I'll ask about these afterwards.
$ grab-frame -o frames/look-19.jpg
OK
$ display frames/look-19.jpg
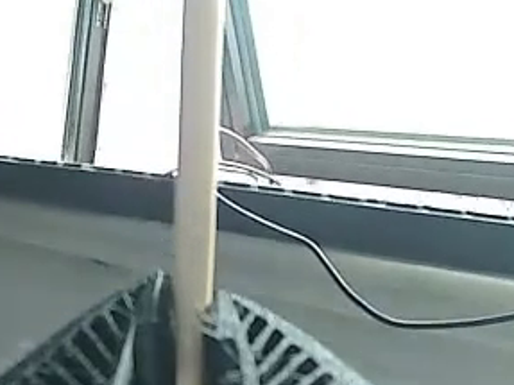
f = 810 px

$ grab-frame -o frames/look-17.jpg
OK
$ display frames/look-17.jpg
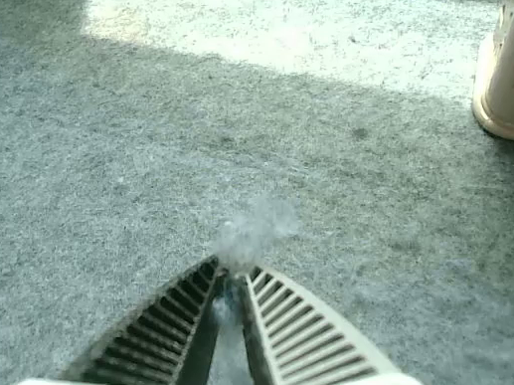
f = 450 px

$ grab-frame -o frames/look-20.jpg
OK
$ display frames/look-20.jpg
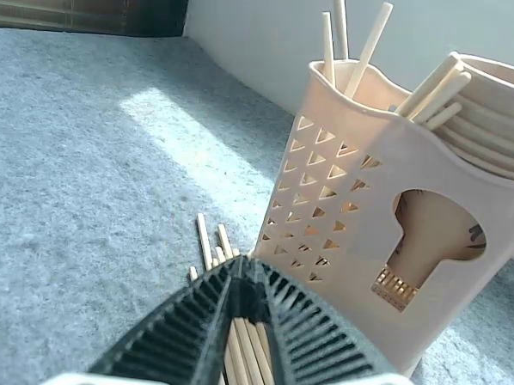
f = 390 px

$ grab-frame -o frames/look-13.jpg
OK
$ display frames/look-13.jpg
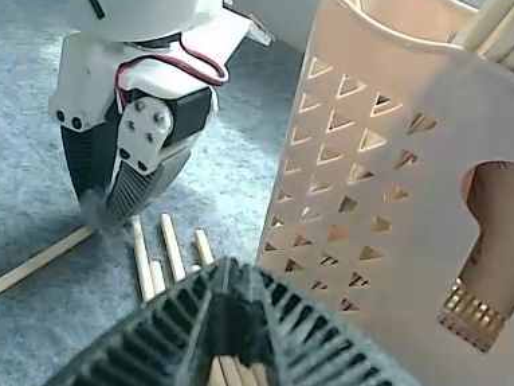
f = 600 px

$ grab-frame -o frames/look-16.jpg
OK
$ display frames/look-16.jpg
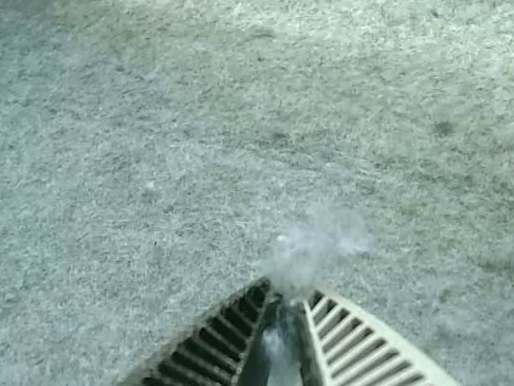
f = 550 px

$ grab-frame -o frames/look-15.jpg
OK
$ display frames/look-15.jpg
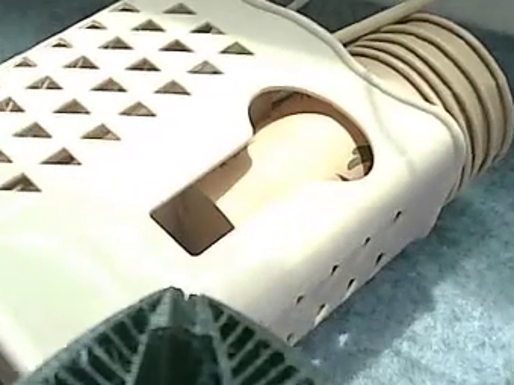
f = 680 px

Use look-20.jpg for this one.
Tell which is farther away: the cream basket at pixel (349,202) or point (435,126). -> The cream basket at pixel (349,202).
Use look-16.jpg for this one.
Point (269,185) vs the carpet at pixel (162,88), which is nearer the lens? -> Point (269,185).
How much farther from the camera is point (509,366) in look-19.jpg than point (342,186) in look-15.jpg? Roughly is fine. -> 142 mm.
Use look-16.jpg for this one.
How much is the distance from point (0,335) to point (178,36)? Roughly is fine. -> About 163 mm.
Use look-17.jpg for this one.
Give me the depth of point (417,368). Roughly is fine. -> About 165 mm.
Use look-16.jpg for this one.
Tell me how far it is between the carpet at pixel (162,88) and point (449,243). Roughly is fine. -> About 155 mm.
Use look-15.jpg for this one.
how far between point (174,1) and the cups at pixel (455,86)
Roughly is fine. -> About 117 mm.
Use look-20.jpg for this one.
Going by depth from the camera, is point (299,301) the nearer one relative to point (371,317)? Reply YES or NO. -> YES.
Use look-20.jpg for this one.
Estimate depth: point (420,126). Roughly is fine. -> About 185 mm.
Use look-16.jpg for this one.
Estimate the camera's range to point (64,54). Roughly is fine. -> About 303 mm.
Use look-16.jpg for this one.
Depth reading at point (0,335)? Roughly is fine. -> About 217 mm.
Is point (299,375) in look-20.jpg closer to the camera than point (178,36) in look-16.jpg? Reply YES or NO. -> YES.
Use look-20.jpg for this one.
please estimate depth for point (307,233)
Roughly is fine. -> About 256 mm.
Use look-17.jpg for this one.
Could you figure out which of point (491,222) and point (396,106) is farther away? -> Point (396,106).
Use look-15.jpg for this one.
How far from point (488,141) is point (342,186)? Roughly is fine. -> About 81 mm.
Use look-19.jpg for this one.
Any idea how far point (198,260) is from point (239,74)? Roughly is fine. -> About 763 mm.
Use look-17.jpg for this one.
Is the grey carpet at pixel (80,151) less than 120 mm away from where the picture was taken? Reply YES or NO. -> NO.
